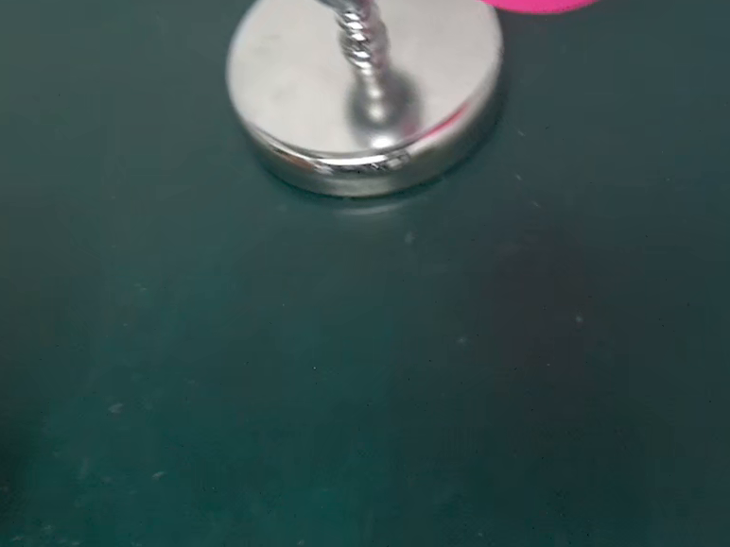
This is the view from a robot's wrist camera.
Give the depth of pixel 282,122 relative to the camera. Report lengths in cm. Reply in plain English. Maybe 32.4 centimeters.
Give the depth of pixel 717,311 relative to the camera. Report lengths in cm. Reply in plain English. Maybe 26.4 centimeters.
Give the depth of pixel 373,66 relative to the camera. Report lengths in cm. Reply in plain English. Maybe 32.7 centimeters.
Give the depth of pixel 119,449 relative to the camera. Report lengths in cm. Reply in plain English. Maybe 28.4 centimeters.
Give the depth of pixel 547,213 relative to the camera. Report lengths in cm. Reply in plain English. Maybe 30.1 centimeters.
